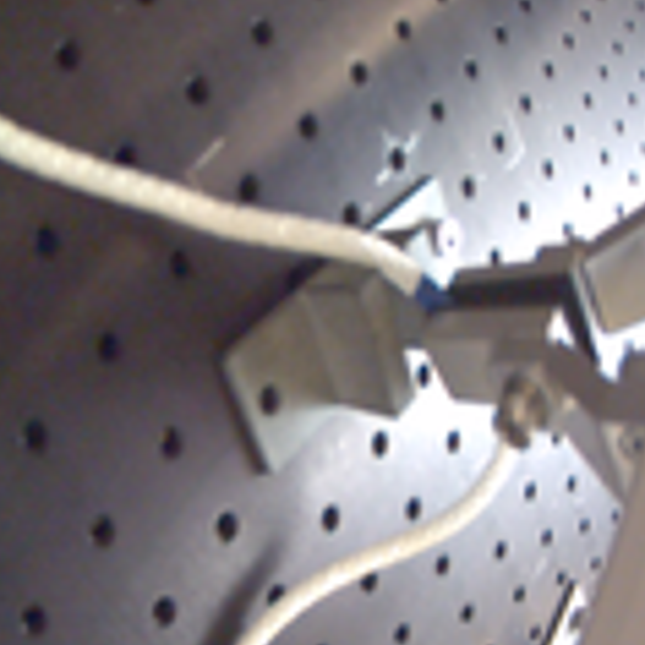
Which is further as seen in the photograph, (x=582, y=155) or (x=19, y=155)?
(x=582, y=155)

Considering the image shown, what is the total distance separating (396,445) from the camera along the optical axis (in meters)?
0.187

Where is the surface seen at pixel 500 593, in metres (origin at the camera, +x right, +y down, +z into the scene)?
(0.074, 0.085, 0.223)

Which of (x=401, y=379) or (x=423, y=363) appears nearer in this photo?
(x=401, y=379)

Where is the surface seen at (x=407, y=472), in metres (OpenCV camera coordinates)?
(0.028, 0.038, 0.190)

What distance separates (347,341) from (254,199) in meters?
0.039

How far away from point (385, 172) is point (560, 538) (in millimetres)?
161

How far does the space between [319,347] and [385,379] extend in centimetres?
2.5

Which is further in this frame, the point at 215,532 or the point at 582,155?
the point at 582,155

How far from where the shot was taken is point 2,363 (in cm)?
11.9

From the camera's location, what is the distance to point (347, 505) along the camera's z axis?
17.6 centimetres

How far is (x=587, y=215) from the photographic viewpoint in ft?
0.833

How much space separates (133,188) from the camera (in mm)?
118

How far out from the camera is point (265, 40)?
15.9 cm

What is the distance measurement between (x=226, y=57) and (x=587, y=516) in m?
0.234

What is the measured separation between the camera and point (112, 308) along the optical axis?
0.438 feet

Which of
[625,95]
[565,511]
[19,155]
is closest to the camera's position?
[19,155]

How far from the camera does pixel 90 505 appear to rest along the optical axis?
13.1 centimetres

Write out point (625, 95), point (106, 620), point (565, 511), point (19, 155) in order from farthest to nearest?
point (625, 95) → point (565, 511) → point (106, 620) → point (19, 155)

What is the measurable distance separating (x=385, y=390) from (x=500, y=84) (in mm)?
120

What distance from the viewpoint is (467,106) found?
0.665 feet

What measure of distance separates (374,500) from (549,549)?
11.3cm

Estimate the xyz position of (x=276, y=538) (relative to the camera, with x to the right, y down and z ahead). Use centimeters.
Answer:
(-1.3, 4.7, 16.1)
